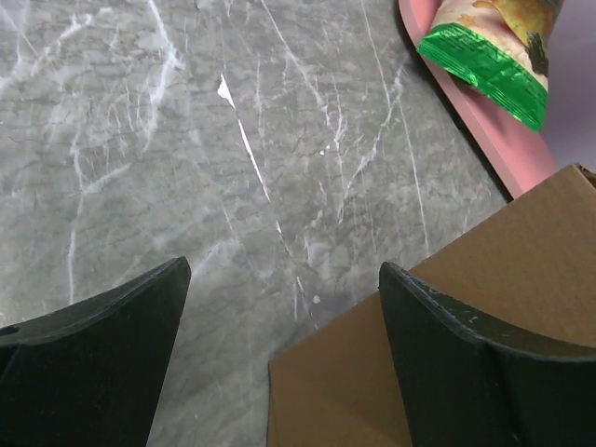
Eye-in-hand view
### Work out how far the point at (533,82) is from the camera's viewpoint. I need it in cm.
40.4

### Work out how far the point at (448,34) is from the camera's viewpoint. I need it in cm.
38.2

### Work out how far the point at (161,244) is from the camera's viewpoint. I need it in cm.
20.2

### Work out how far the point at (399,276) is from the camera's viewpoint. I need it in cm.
12.4

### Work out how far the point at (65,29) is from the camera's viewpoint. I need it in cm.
20.6

